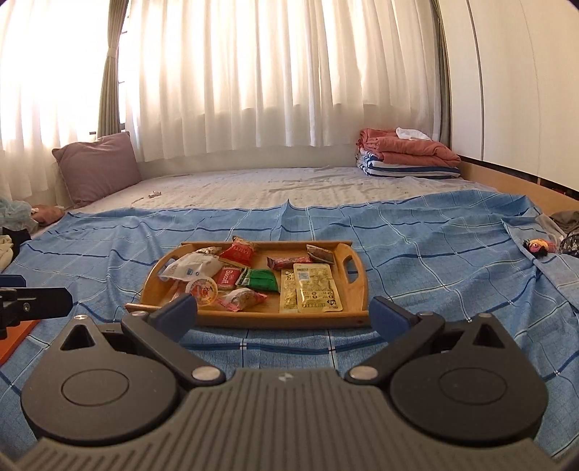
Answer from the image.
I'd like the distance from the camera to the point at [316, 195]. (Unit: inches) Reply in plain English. Estimated at 40.9 in.
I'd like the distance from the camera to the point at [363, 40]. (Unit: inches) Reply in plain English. Estimated at 54.4 in.
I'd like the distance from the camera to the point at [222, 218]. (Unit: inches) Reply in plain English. Estimated at 31.1 in.
